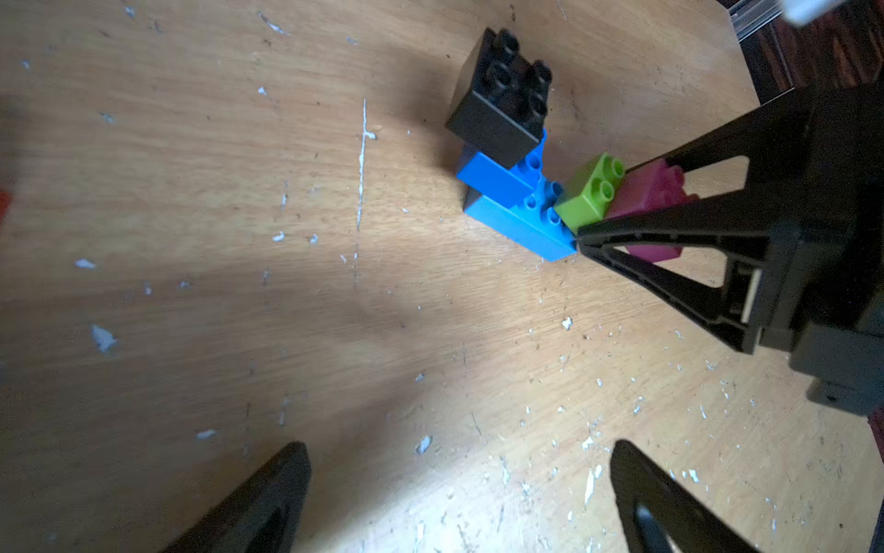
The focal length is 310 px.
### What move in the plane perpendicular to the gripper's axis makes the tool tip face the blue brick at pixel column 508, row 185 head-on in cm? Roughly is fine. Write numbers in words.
right: three centimetres and up: six centimetres

